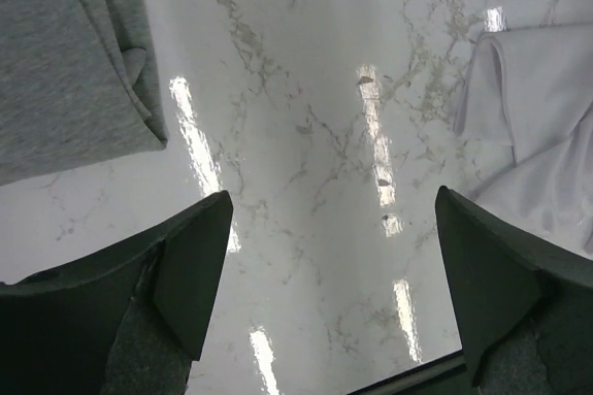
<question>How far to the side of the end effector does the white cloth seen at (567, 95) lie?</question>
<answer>That's 21.4 cm right.</answer>
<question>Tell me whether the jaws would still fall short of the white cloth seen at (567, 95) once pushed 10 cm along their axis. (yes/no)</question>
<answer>yes</answer>
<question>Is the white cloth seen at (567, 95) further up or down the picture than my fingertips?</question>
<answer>In the picture, the white cloth seen at (567, 95) appears further up.</answer>
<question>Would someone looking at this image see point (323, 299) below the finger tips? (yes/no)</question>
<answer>Yes.</answer>
